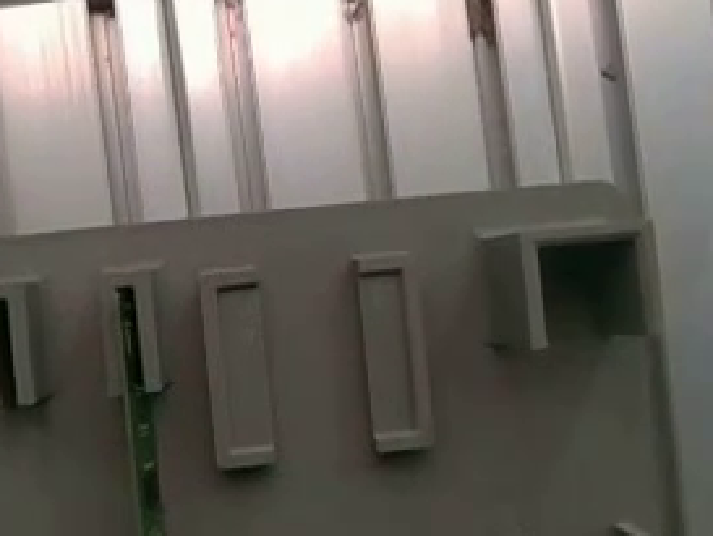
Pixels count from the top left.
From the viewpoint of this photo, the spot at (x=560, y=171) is 338 millimeters away.
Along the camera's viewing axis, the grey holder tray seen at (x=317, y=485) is 317 millimeters out.
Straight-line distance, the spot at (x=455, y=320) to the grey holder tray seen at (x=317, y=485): 66 millimeters.
